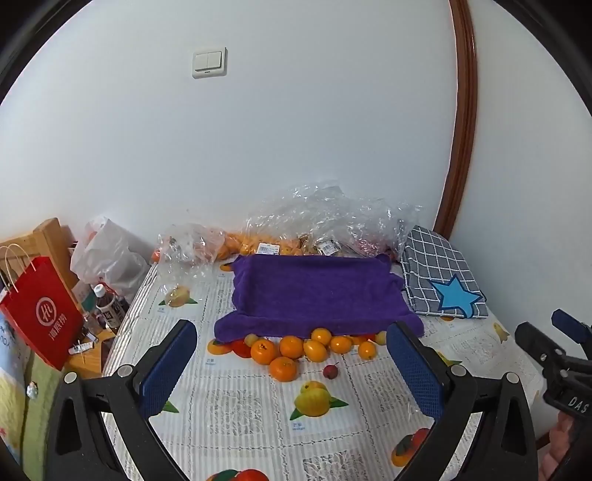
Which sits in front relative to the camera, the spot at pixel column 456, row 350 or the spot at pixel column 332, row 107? spot at pixel column 456, row 350
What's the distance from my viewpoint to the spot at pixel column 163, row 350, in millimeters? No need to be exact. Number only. 76
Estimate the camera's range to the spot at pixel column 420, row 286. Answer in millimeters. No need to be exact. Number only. 499
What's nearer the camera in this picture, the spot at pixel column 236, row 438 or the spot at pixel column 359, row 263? spot at pixel column 236, row 438
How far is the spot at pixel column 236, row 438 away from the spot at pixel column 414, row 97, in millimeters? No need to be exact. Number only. 904
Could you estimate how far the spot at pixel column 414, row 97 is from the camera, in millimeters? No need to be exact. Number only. 505
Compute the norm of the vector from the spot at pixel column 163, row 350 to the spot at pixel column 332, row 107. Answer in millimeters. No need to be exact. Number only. 643
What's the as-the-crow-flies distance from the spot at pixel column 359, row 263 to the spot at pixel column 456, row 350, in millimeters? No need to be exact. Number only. 323
